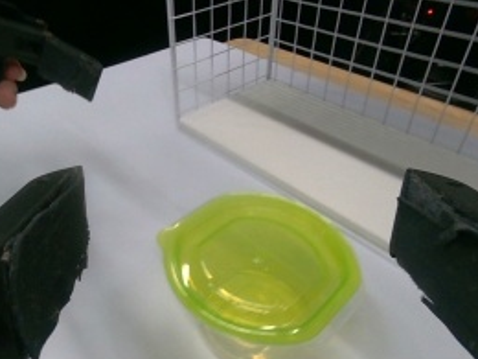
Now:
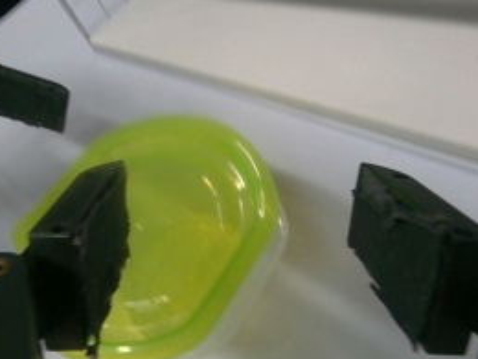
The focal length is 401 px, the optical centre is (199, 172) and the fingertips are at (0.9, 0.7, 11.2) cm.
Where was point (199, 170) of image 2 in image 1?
[293, 239]
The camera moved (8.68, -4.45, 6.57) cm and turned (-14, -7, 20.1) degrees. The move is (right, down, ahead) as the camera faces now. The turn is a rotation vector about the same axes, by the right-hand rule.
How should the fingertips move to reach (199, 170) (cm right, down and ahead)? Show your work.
Same point in image 1: (293, 239)
Lens distortion: small
Corrected for the turn = (293, 239) rotated by (14, 7, -20.1) degrees = (346, 96)
Shift in x = 346 - 199 = 147 px
Pixels from centre = 346 - 199 = 147 px
Depth = (focal length * move right - pixels from centre * move ahead) / shift = (401 * 8.68 - 147 * 6.57) / 147 = (3480.68 - 965.79) / 147 = 2514.89 / 147 = 17.1 cm
Right of the camera = (x - centre x) * depth / focal length = (199 - 199) * 17.1 / 401 = 0.0 cm
Down from the camera = (y - centre y) * depth / focal length = (170 - 172) * 17.1 / 401 = -0.1 cm
From the fingertips = (right, down, depth) - fingertips = (0.0, -0.1, 17.1) - (0.9, 0.7, 11.2) = (-0.9, -0.8, 5.9) cm
Is that point where the fingertips would close? no
